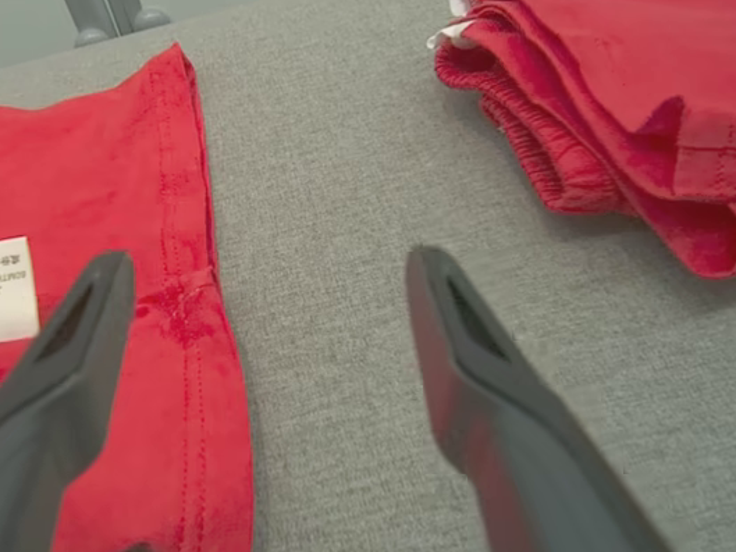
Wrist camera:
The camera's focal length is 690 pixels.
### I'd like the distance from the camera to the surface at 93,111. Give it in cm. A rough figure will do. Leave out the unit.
30

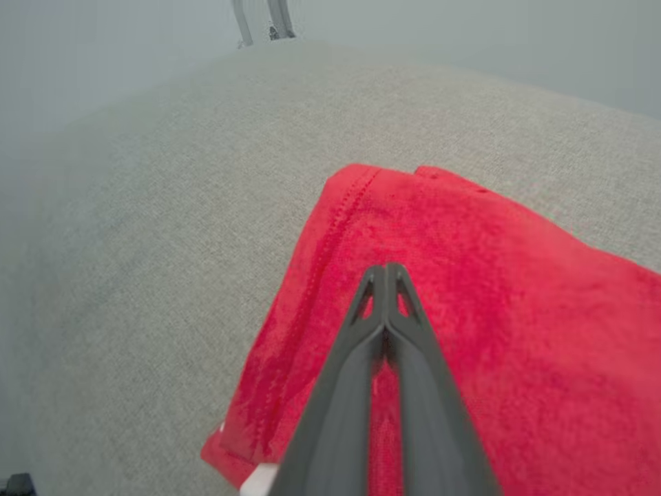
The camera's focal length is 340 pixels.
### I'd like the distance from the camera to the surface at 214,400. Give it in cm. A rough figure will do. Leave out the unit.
16

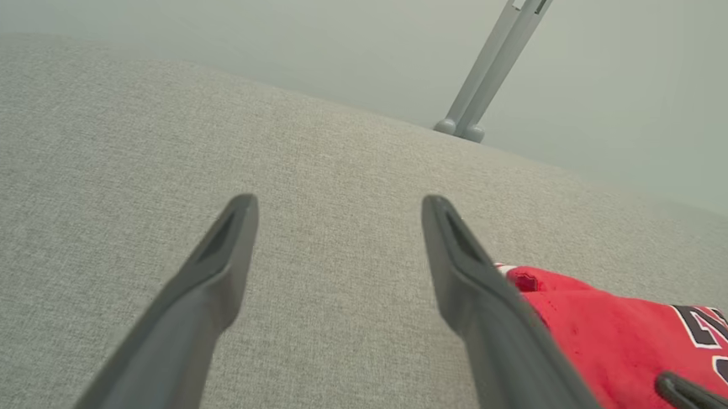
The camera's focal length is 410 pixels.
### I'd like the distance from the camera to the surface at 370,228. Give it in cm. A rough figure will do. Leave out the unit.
30

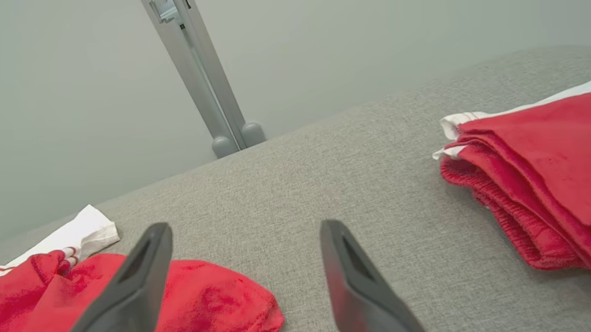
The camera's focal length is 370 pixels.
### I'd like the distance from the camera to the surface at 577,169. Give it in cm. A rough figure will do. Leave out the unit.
22

